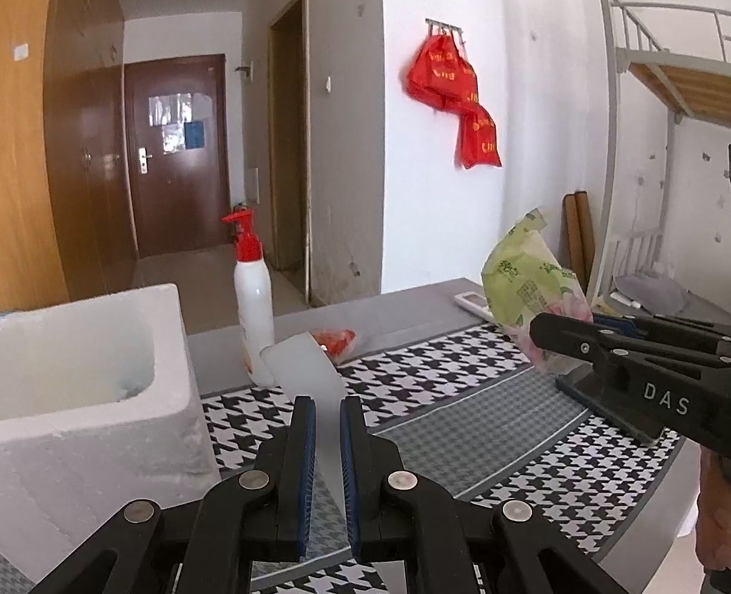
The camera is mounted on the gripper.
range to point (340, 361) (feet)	1.5
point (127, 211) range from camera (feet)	9.5
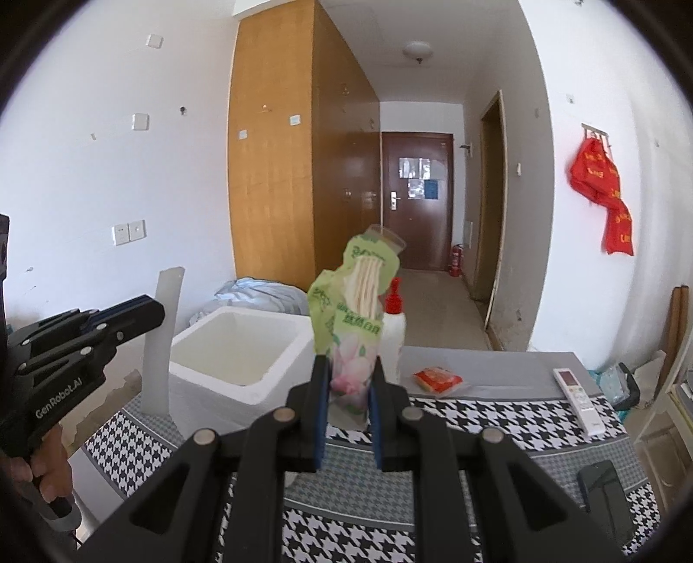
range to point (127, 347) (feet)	2.9
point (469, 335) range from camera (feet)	6.7
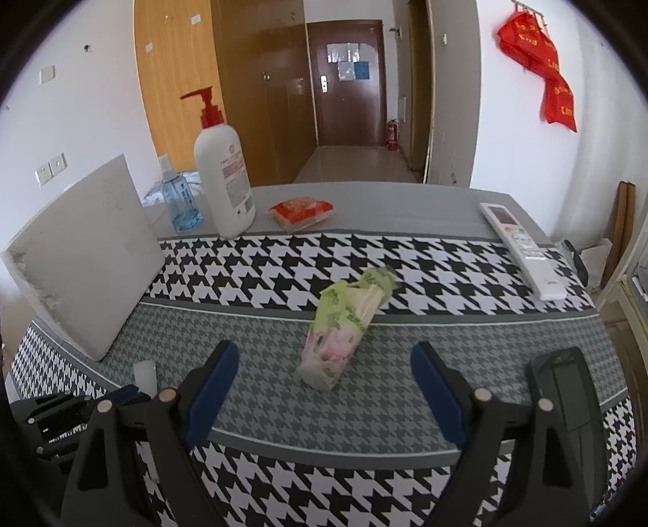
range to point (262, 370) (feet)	0.6
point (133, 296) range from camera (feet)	0.7
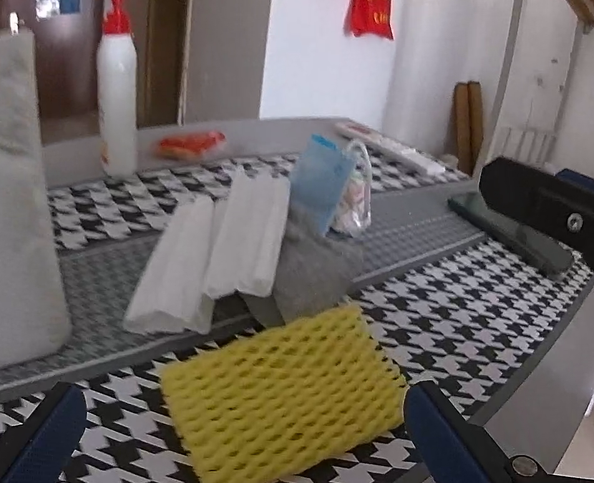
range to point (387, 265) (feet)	1.0
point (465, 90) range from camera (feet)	7.0
